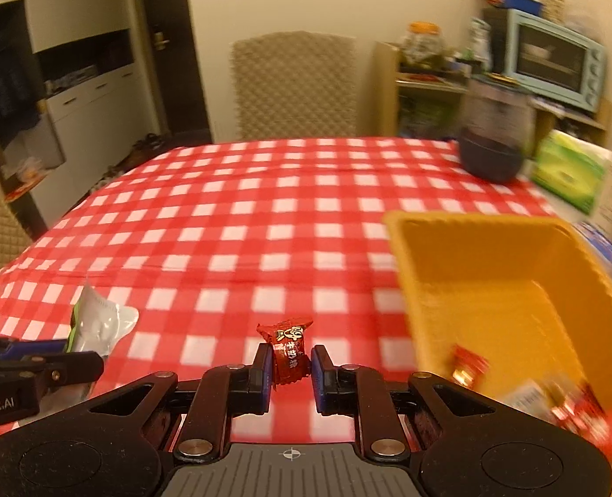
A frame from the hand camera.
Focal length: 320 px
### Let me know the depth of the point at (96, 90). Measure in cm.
About 194.2 centimeters from the camera.

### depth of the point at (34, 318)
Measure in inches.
11.1 inches or so.

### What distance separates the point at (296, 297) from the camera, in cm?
29.4 centimeters.

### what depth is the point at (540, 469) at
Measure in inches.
Depth: 1.5 inches.

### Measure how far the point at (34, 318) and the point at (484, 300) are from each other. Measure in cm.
It's about 48.8 centimeters.

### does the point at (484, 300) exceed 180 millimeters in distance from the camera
Yes.

